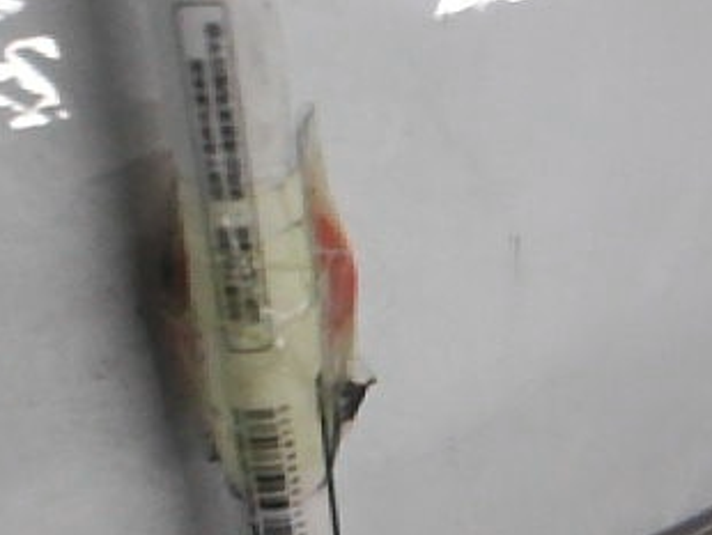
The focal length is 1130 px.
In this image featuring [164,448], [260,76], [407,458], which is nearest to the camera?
[260,76]

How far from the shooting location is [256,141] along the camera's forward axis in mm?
144

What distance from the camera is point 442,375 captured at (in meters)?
0.19

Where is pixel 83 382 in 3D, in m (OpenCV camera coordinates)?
(-0.038, 0.016, 0.162)

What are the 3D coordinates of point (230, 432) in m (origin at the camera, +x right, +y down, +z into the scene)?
(-0.017, 0.022, 0.153)

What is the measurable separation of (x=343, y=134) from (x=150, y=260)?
0.111 feet

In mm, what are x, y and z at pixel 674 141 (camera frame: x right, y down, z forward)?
(58, -23, 205)

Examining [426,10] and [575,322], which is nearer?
[426,10]

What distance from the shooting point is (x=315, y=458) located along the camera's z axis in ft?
0.52

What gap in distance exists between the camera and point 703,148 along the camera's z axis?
0.21 metres

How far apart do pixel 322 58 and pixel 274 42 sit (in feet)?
0.04

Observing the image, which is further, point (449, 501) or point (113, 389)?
point (449, 501)

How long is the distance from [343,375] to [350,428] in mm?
11

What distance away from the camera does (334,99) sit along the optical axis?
16.8cm

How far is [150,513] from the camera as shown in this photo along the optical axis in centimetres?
17.3

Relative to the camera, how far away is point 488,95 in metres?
0.18

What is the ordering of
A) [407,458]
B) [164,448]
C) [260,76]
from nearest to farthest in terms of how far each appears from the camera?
[260,76]
[164,448]
[407,458]

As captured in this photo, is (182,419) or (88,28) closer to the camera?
(88,28)

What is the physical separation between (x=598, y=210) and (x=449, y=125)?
0.04 m

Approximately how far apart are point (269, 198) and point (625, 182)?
0.08 metres

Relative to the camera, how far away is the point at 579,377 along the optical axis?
0.687 feet

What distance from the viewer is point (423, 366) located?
0.19 m
